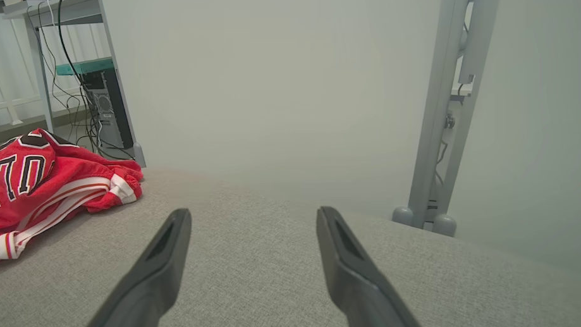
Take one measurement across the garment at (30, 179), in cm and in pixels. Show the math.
True span ≈ 12.4 cm
Opposite edges: (11, 139), (53, 226)
Span in the image = √((53 − 11)² + (226 − 139)²) = 97 px
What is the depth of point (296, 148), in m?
0.74
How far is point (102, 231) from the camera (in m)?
0.40
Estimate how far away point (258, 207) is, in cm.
43.2
